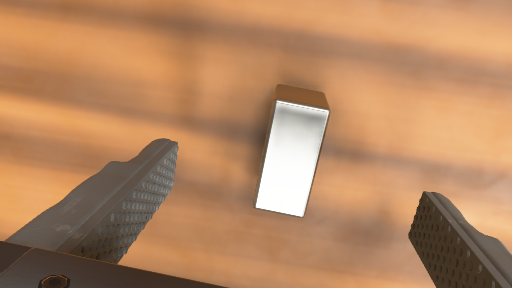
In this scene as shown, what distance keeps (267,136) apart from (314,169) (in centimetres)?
2.6

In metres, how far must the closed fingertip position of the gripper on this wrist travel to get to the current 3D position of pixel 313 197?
0.048

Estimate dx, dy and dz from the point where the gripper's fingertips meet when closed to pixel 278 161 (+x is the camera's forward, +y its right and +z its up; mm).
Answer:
(0, -7, 13)

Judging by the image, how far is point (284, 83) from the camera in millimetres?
211

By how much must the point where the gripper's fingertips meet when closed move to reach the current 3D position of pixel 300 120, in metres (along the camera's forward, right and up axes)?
(-0.007, 0.002, 0.031)

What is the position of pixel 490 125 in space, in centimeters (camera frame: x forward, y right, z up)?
(20.9, 12.2, 1.0)

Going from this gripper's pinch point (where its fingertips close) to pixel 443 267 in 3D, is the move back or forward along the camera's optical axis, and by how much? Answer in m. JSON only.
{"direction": "back", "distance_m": 0.037}

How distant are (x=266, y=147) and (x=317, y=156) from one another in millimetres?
23

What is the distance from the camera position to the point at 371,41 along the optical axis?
0.202 metres

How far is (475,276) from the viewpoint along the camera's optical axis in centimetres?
12.5

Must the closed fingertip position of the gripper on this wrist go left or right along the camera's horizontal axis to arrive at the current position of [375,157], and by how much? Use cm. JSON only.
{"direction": "right", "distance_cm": 4.8}

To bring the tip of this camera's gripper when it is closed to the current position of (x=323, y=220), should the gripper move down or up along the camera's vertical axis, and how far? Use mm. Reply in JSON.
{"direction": "down", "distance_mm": 23}

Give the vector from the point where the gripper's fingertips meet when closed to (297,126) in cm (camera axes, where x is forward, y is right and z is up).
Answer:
(-0.6, 0.1, 2.9)

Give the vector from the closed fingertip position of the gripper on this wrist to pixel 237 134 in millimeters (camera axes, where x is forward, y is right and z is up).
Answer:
(37, -28, 26)

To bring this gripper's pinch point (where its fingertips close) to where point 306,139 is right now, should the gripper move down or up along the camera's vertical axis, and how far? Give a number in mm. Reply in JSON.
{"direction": "up", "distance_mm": 23}

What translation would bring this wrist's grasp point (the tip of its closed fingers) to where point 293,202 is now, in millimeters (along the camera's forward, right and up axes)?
(7, 0, -7)

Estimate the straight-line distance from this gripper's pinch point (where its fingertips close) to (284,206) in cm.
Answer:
1.2

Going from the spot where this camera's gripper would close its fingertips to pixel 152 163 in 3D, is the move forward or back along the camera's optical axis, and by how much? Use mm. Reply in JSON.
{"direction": "back", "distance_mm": 32}

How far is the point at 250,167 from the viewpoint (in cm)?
22.6

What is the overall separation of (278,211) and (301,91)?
6.0cm
